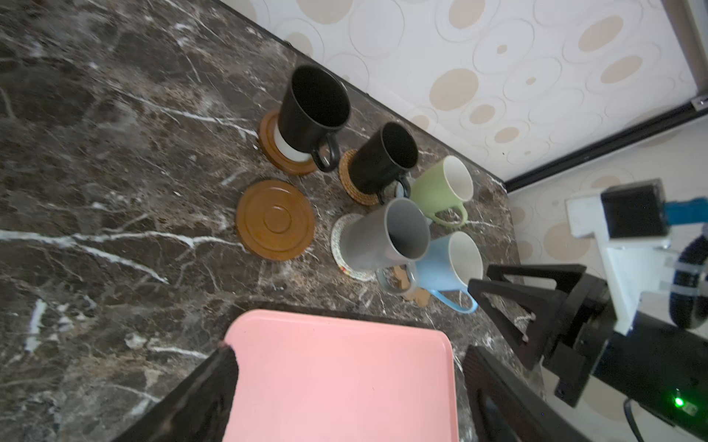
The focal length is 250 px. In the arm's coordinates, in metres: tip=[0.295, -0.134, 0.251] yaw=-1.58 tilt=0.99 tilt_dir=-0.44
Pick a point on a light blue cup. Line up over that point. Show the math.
Light blue cup: at (441, 263)
Spot straight below the gripper: (233, 344)
Offset right in the picture ~ 0.259 m
Offset up in the picture ~ 0.100 m
Picture right, in the arm's axes = (cos(yaw), sin(yaw)) = (cos(-1.58), sin(-1.58)) = (-0.009, -1.000)
Picture up, in the arm's axes = (-sin(yaw), cos(yaw)) = (1.000, -0.009)
Move = offset right * picture right + offset up * picture up = 0.259 * (-0.009, -1.000) + 0.100 * (1.000, -0.009) = (0.098, -0.260) m
Target = tip + move = (0.295, -0.134) + (0.098, -0.260) = (0.393, -0.394) m
Length of the move = sqrt(0.098**2 + (-0.260)**2) = 0.278 m
Lined up to begin with (within 0.02 m)? 0.278 >= 0.02, so no
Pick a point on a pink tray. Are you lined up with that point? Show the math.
Pink tray: at (337, 379)
Spot straight below the gripper: (233, 344)
Offset right in the picture ~ 0.137 m
Offset up in the picture ~ -0.044 m
Picture right, in the arm's axes = (cos(yaw), sin(yaw)) = (cos(-1.58), sin(-1.58)) = (-0.009, -1.000)
Picture up, in the arm's axes = (-sin(yaw), cos(yaw)) = (1.000, -0.009)
Move = offset right * picture right + offset up * picture up = 0.137 * (-0.009, -1.000) + (-0.044) * (1.000, -0.009) = (-0.045, -0.137) m
Target = tip + move = (0.295, -0.134) + (-0.045, -0.137) = (0.250, -0.271) m
Length of the move = sqrt((-0.045)**2 + (-0.137)**2) = 0.144 m
Lined up (within 0.02 m)? 0.144 >= 0.02, so no
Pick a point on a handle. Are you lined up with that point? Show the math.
Handle: at (333, 161)
Spot straight below the gripper: (233, 344)
Offset right in the picture ~ 0.075 m
Offset up in the picture ~ 0.208 m
Picture right, in the arm's axes = (cos(yaw), sin(yaw)) = (cos(-1.58), sin(-1.58)) = (-0.009, -1.000)
Picture up, in the arm's axes = (-sin(yaw), cos(yaw)) = (1.000, -0.009)
Move = offset right * picture right + offset up * picture up = 0.075 * (-0.009, -1.000) + 0.208 * (1.000, -0.009) = (0.207, -0.077) m
Target = tip + move = (0.295, -0.134) + (0.207, -0.077) = (0.502, -0.211) m
Length of the move = sqrt(0.207**2 + (-0.077)**2) = 0.221 m
Lined up (within 0.02 m)? 0.221 >= 0.02, so no
